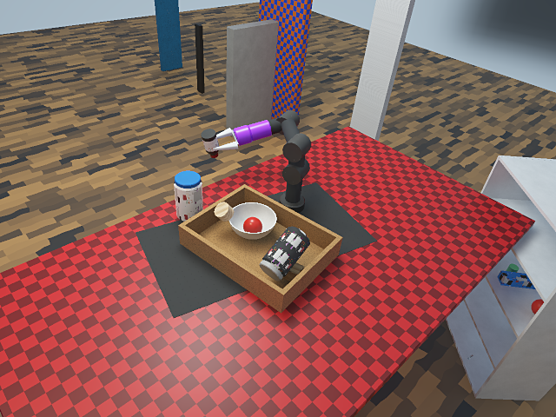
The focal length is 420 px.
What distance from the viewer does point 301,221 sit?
133.1 centimetres

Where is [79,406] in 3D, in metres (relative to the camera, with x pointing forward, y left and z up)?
(0.889, 0.425, -0.423)

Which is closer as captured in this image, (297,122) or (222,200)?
(222,200)

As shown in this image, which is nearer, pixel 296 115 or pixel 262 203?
pixel 262 203

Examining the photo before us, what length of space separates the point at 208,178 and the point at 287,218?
1.422m

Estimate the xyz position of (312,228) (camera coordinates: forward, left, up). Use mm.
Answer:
(1313, -109, -62)

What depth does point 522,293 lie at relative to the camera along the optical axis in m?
1.575

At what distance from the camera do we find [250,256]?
127.3 centimetres

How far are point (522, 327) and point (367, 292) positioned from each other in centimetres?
66.3

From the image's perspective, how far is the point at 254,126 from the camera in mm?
1506

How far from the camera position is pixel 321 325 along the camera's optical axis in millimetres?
1102

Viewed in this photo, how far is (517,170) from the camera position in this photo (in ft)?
4.987

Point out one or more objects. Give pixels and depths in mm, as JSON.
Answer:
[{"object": "jar", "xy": [285, 253], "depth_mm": 1132}, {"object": "bottle", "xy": [210, 142], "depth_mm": 1465}, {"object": "cylinder", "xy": [224, 211], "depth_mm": 1288}]

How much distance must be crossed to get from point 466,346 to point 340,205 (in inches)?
36.08

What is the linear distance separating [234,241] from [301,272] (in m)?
0.282

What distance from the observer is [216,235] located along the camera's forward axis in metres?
1.333

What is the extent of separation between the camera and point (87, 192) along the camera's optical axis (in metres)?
2.473

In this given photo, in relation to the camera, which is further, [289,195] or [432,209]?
[432,209]
